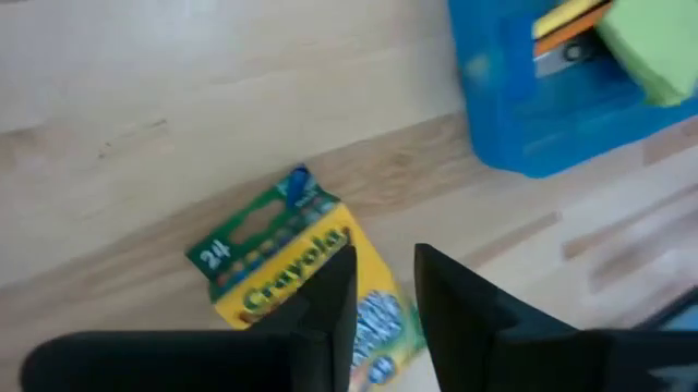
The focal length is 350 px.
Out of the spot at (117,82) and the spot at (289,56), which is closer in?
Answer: the spot at (117,82)
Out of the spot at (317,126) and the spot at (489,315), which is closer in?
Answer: the spot at (489,315)
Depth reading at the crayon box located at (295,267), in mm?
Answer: 158 millimeters
